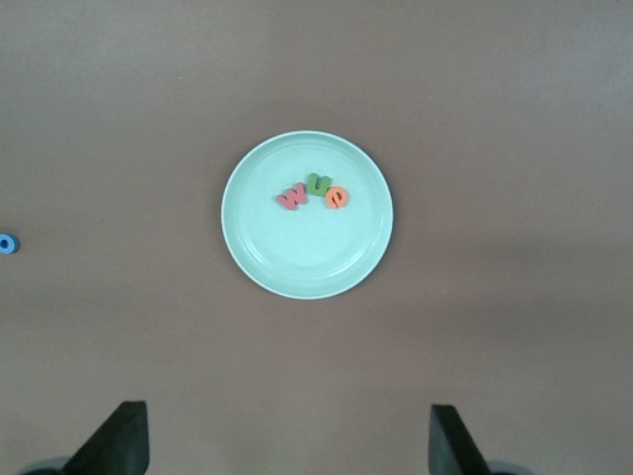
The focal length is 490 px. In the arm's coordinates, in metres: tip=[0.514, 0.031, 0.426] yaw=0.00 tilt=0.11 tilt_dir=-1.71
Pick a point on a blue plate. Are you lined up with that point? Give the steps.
Blue plate: at (312, 250)
Spot straight below the gripper: (317, 211)
Offset right in the image ≈ -0.007 m
Offset up in the image ≈ -0.048 m
Image right, in the arm's axes = (cos(yaw), sin(yaw)) = (cos(0.00), sin(0.00)) = (1.000, 0.000)
Image up, in the arm's axes = (-sin(yaw), cos(yaw)) = (0.000, 1.000)
Move = offset right · image right + offset up · image up = -0.007 · (1.000, 0.000) + (-0.048) · (0.000, 1.000) = (-0.007, -0.048) m
New position = tip + move = (0.514, 0.031) + (-0.007, -0.048) = (0.507, -0.017) m
Distance to move = √((-0.007)² + (-0.048)²) = 0.049 m
Lined up (within 0.02 m)? 0.049 ≥ 0.02, so no
